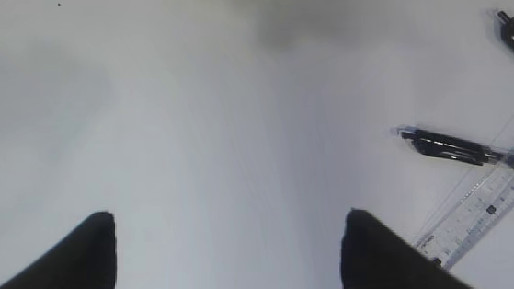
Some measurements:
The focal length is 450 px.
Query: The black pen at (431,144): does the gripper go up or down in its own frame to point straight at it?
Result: Down
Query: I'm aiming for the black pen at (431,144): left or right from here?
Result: Right
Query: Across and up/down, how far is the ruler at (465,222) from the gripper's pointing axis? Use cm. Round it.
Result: 16 cm right, 10 cm down
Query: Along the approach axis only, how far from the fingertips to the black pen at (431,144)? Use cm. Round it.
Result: 18 cm
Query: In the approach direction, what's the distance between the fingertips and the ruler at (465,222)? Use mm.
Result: 164 mm
